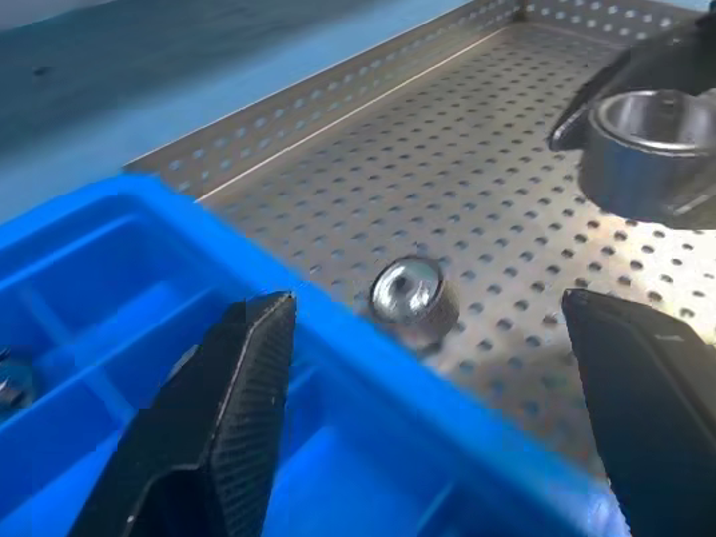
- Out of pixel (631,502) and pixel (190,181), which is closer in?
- Pixel (631,502).
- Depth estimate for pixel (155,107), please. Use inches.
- 15.2 inches.
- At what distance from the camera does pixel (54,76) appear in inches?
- 17.2 inches.
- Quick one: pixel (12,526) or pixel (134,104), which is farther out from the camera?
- Pixel (134,104).
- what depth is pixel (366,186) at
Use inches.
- 12.1 inches.
